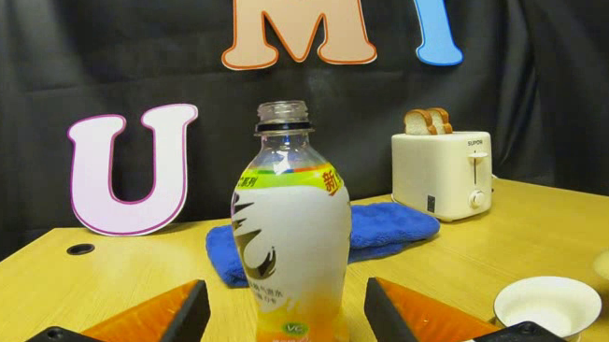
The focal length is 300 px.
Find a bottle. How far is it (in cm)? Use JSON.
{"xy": [292, 218], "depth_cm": 12.9}
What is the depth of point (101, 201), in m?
0.533
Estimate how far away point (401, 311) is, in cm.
10.5
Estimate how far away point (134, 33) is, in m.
0.575
